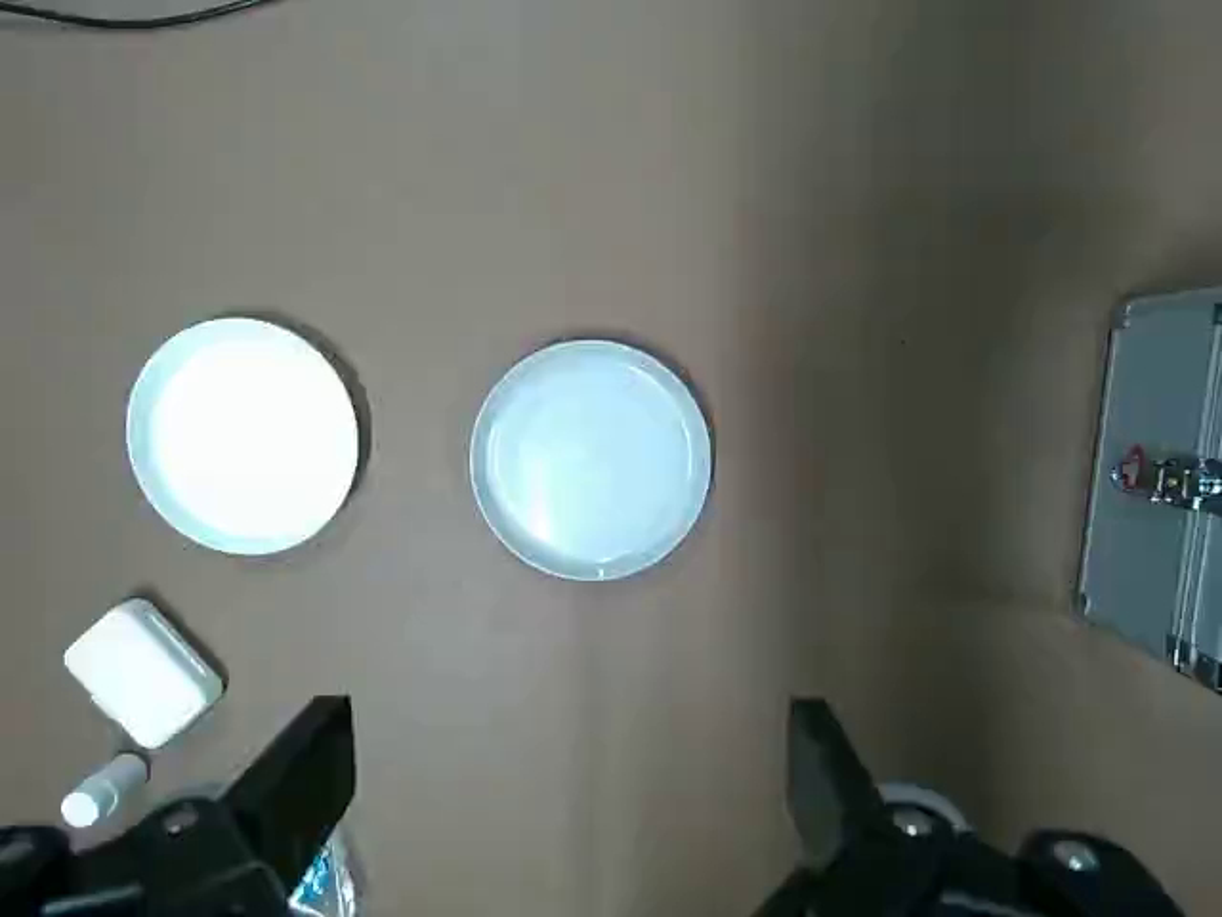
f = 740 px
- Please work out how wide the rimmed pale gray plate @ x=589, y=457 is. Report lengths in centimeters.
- approximately 18.7 centimeters
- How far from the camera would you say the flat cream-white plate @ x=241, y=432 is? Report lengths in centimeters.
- approximately 57.8 centimeters
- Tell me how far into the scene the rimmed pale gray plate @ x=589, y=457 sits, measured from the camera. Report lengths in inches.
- approximately 22.8 inches
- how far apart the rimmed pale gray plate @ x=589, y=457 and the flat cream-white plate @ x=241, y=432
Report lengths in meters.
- approximately 0.273 meters
